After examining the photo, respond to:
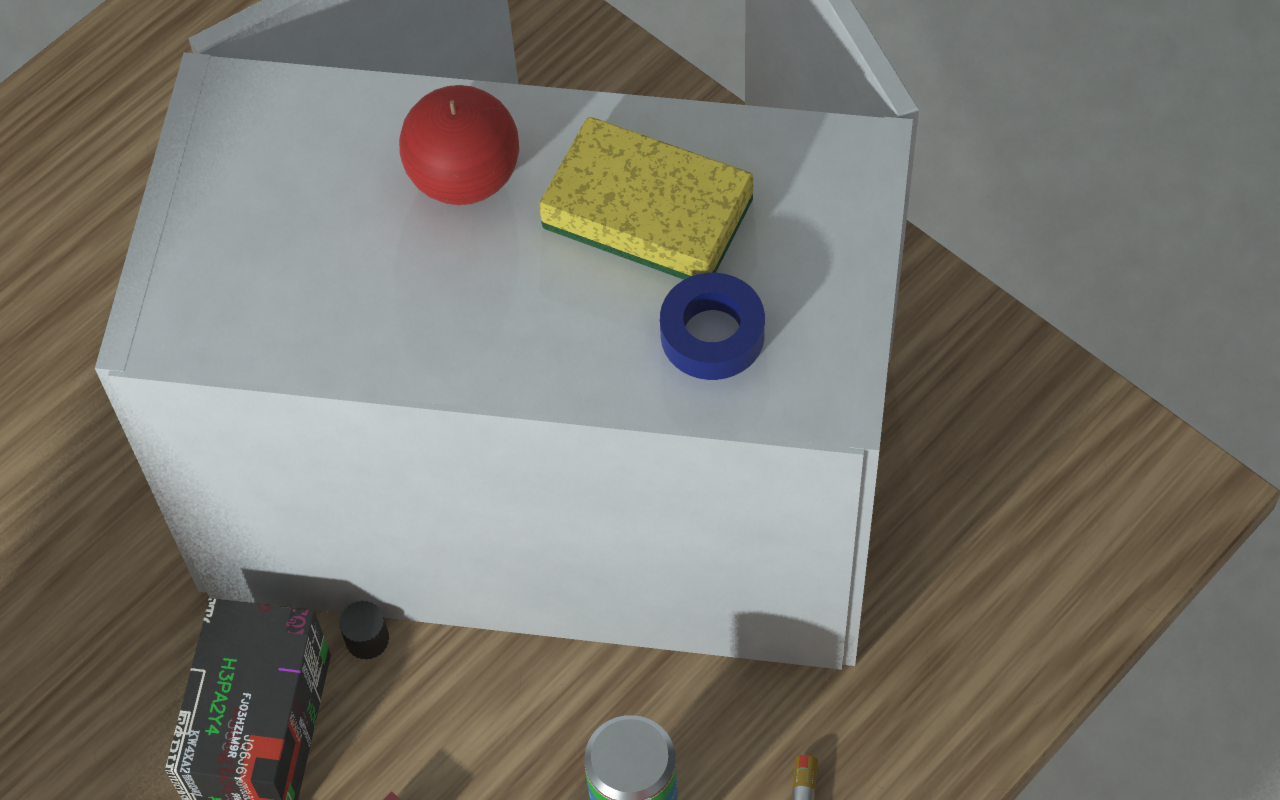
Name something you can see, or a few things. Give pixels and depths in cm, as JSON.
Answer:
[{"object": "sponge", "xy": [646, 200], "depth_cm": 136.5}, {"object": "cap", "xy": [364, 630], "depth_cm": 156.4}]

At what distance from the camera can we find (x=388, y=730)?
1562 mm

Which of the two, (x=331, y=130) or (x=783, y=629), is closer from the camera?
(x=331, y=130)

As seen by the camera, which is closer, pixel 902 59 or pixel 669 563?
pixel 669 563

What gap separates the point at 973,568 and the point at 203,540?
1.647 ft

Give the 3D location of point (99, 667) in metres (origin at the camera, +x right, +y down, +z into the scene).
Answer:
(-0.354, 0.175, 1.590)

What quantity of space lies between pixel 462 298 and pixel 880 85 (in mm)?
280

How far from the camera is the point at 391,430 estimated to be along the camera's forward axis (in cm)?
136.1

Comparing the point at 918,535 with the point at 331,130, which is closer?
the point at 331,130

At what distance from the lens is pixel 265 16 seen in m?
1.47

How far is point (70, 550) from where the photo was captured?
163.2 centimetres

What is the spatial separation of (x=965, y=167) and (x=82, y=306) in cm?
108.5

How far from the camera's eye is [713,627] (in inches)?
60.65

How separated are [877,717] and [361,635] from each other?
1.102 ft

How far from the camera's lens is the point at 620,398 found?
4.369 ft

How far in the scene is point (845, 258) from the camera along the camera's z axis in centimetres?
137.1

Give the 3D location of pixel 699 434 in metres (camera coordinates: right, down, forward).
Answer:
(0.032, 0.019, 1.319)

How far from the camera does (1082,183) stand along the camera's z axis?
8.176 ft
